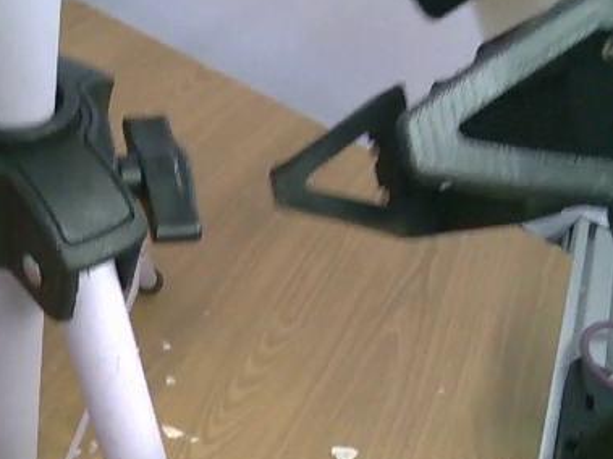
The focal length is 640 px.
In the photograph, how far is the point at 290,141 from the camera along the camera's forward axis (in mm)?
627

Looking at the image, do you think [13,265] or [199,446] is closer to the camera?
[13,265]

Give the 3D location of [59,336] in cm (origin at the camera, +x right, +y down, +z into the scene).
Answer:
(-15.8, 6.8, 38.5)

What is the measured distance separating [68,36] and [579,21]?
567mm

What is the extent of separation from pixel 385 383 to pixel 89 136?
0.372 meters

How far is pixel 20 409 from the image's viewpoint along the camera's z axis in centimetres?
16.6

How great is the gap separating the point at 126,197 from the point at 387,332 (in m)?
0.395

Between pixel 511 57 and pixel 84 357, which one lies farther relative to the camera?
pixel 511 57

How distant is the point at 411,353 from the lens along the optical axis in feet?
1.574

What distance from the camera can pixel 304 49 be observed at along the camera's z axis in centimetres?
68.9

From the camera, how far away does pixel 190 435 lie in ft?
1.209

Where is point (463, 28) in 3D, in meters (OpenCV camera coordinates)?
(0.143, -0.185, 0.628)

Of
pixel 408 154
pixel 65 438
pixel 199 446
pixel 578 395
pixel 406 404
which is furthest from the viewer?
pixel 578 395

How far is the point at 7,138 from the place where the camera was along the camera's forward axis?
0.103m

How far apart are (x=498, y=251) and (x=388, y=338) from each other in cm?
18.1

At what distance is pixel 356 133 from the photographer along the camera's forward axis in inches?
10.46

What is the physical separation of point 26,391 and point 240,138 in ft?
1.506

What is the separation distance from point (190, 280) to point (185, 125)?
19.2cm

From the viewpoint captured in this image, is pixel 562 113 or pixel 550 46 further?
pixel 562 113

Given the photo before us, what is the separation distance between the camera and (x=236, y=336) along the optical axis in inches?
17.12

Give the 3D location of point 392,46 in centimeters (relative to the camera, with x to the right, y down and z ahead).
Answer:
(8.2, -18.0, 65.8)

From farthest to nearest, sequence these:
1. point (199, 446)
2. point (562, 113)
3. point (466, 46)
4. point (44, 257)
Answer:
1. point (466, 46)
2. point (199, 446)
3. point (562, 113)
4. point (44, 257)

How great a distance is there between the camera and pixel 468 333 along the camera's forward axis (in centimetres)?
51.6
